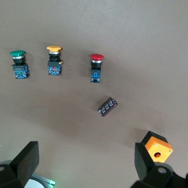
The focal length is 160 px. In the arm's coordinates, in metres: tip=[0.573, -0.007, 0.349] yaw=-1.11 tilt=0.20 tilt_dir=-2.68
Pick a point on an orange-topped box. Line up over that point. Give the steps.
Orange-topped box: pixel (157, 149)
Going straight down, the gripper lands at: (94, 73)
Offset right in the picture ~ 0.197 m
Offset up in the picture ~ -0.248 m
Picture right, in the arm's axes = (cos(yaw), sin(yaw)) = (cos(-1.11), sin(-1.11)) = (0.445, -0.896)
Picture up, in the arm's axes = (-sin(yaw), cos(yaw)) = (0.896, 0.445)
Move = offset right * picture right + offset up * picture up = 0.197 * (0.445, -0.896) + (-0.248) * (0.896, 0.445) = (-0.135, -0.287) m
Target = tip + move = (0.573, -0.007) + (-0.135, -0.287) = (0.438, -0.294) m
Length of the move = sqrt((-0.135)**2 + (-0.287)**2) = 0.317 m
Lined up before moving (within 0.02 m)? 0.317 >= 0.02, so no
